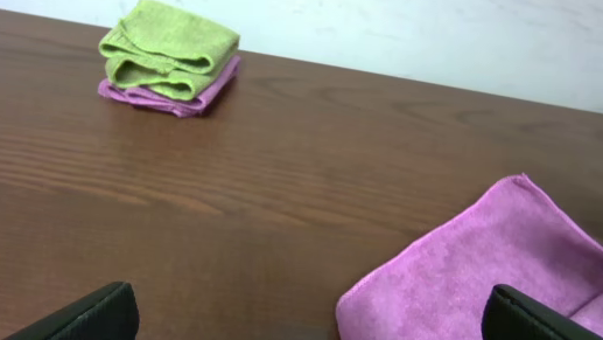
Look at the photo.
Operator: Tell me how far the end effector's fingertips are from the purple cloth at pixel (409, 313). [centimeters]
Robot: 20.9 centimeters
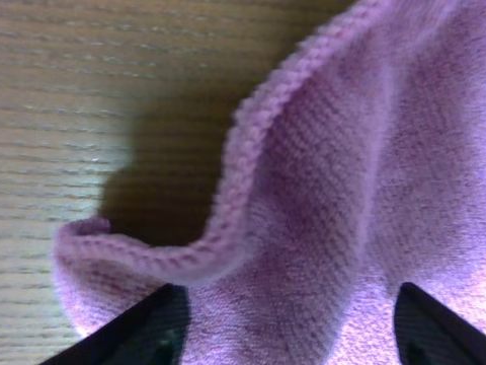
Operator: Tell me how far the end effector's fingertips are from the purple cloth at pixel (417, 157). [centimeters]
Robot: 5.5 centimeters
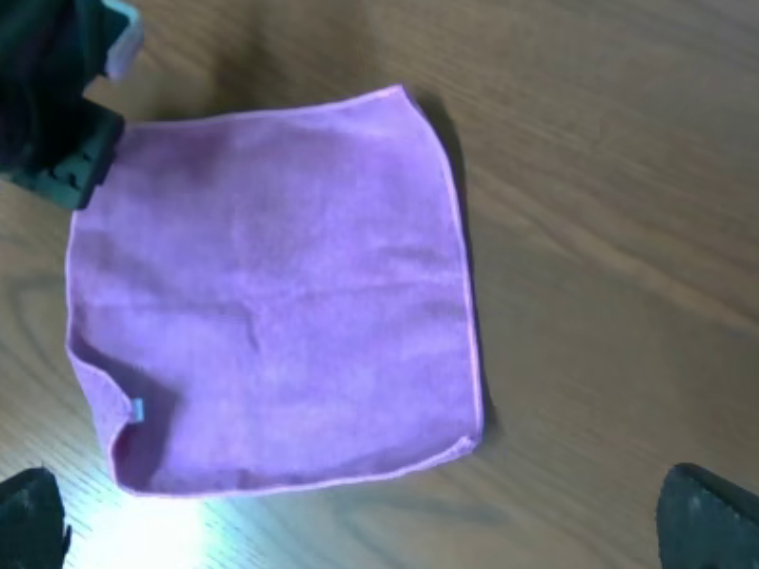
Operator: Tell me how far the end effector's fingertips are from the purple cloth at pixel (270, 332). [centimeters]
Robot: 35.7 centimeters
